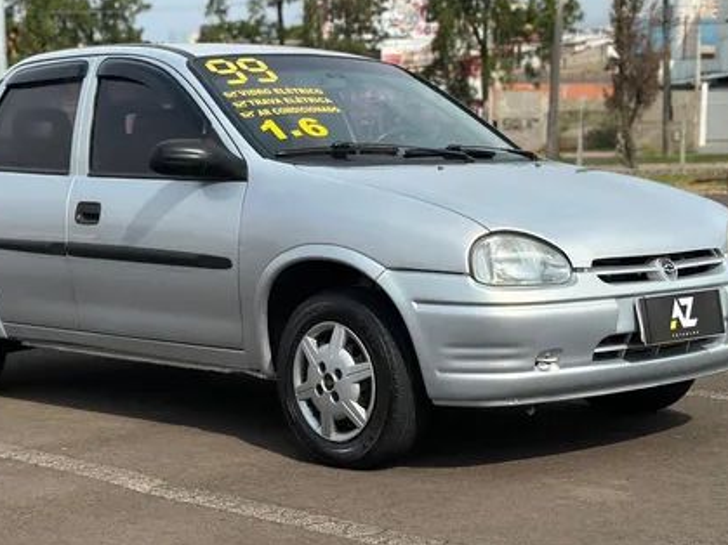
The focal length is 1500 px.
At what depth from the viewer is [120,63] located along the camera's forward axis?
7180 millimetres

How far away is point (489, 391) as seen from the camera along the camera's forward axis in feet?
18.4

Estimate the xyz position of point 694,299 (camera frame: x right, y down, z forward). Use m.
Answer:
(1.29, 0.11, 5.94)

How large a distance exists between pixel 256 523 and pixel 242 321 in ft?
4.38

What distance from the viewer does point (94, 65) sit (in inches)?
288

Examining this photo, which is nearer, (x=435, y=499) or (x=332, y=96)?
(x=435, y=499)

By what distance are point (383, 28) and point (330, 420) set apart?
56.7m

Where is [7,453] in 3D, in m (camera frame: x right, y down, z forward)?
(-1.53, 0.78, 6.41)

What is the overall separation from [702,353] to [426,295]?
4.04 feet

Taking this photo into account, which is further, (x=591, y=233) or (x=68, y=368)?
(x=68, y=368)

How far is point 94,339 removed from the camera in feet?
23.2

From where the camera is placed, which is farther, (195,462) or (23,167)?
(23,167)

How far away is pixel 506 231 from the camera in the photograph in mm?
5596

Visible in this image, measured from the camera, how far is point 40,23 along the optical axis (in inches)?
2270

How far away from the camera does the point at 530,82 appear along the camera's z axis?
7659 cm

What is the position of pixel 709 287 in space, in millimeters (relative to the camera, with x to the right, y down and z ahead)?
(1374, 58, 6024)

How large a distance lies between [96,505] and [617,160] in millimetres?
49633

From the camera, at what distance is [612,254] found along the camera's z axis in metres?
5.70

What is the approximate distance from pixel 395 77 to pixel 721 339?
220cm

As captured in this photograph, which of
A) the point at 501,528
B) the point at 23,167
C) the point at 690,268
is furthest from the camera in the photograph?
the point at 23,167

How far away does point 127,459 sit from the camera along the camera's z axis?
6245 mm

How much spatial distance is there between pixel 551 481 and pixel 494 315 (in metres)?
0.69

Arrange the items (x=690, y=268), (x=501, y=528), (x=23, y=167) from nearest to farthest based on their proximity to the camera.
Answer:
(x=501, y=528) → (x=690, y=268) → (x=23, y=167)
